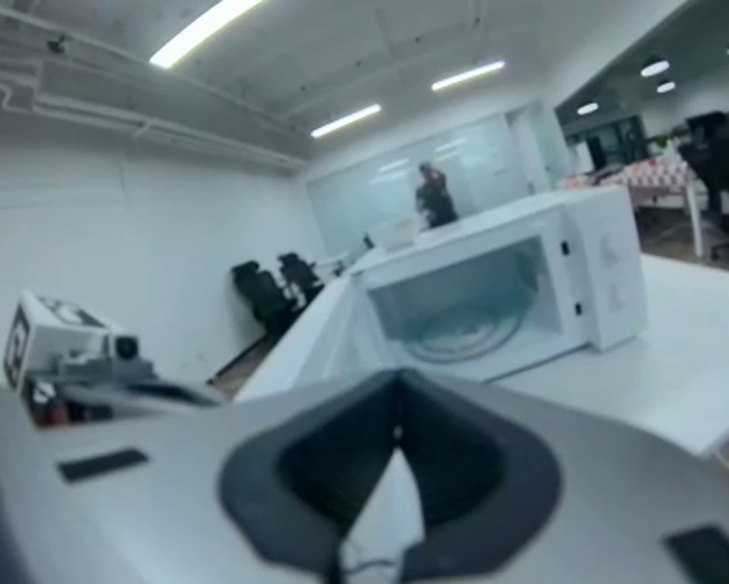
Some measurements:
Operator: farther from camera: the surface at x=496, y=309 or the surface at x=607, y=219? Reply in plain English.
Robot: The surface at x=496, y=309 is further away.
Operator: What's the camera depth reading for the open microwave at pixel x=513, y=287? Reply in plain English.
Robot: About 0.59m.
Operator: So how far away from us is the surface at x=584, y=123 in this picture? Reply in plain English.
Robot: Maybe 3.93m.
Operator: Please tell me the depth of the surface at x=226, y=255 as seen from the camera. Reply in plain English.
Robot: It's 3.66m away.
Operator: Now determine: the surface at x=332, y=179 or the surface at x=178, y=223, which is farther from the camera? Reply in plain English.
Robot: I think the surface at x=332, y=179.
